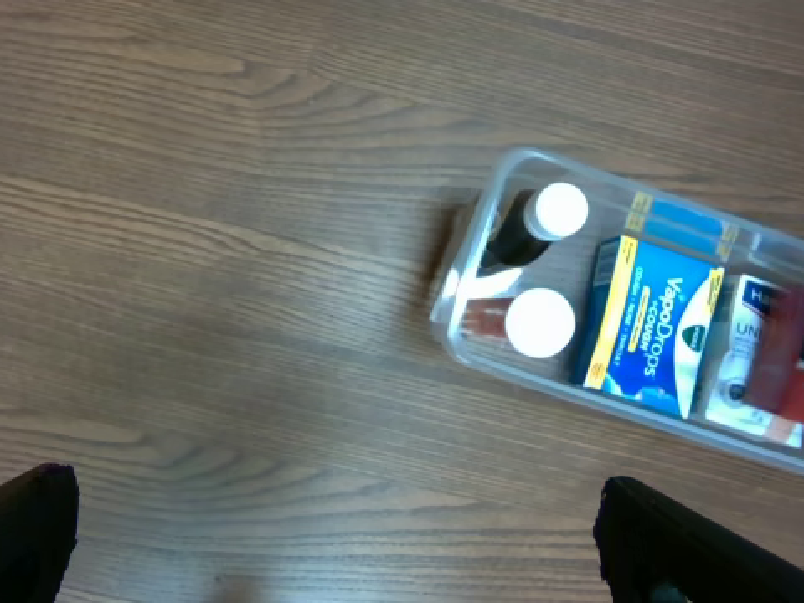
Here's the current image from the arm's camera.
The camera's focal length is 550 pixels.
can see the bottles: yes
pixel of the box: (652, 319)
